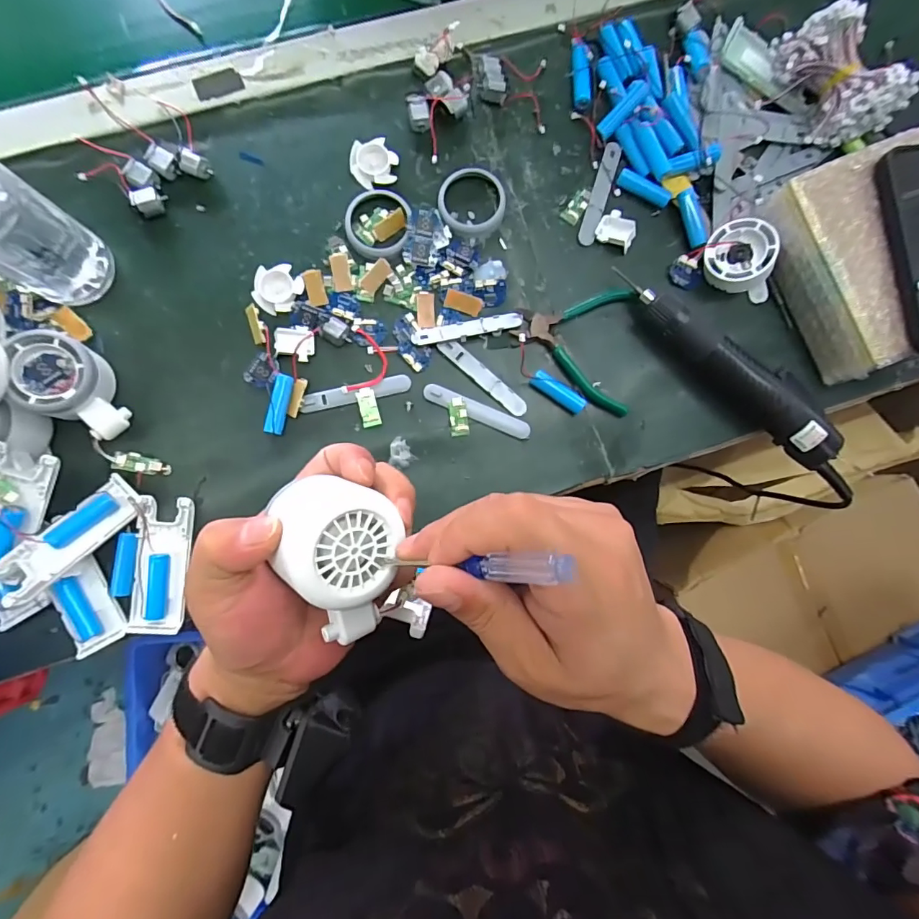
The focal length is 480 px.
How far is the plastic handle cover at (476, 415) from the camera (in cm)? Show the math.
Edge pixels: (423, 389), (530, 434)
Real span ≈ 9.9 cm
Span in pixels = √((530 − 423)² + (434 − 389)²) = 116 px
Depth = focal length × real span / span in pixels = 480 × 9.9 / 116 = 41.0 cm
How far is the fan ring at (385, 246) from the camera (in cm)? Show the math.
Edge pixels: (373, 189), (373, 261)
Real span ≈ 6.1 cm
Span in pixels = 261 − 189 = 72 px
Depth = focal length × real span / span in pixels = 480 × 6.1 / 72 = 40.7 cm
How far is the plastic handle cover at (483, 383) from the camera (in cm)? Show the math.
Edge pixels: (443, 343), (525, 413)
Real span ≈ 9.2 cm
Span in pixels = √((525 − 443)² + (413 − 343)²) = 108 px
Depth = focal length × real span / span in pixels = 480 × 9.2 / 108 = 40.9 cm
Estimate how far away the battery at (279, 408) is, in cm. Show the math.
Edge pixels: (285, 373), (272, 434)
Real span ≈ 5.1 cm
Span in pixels = √((285 − 272)² + (434 − 373)²) = 62 px
Depth = focal length × real span / span in pixels = 480 × 5.1 / 62 = 39.5 cm
